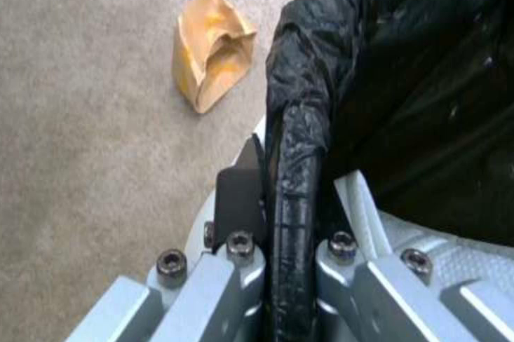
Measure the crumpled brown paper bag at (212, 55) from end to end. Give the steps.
True span: about 14.3 cm
Edges: (178, 17), (236, 82)
Span in the image = sqrt((236 - 178)^2 + (82 - 17)^2) = 87 px
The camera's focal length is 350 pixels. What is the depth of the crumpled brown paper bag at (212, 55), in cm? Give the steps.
Depth = focal length * true span / span in the image = 350 * 14.3 / 87 = 57.5 cm
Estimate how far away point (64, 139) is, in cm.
49.2
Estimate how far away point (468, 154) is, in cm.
19.7
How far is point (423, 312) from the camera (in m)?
0.07
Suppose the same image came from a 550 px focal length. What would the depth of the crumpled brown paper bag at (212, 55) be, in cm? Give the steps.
Depth = focal length * true span / span in the image = 550 * 14.3 / 87 = 90.4 cm
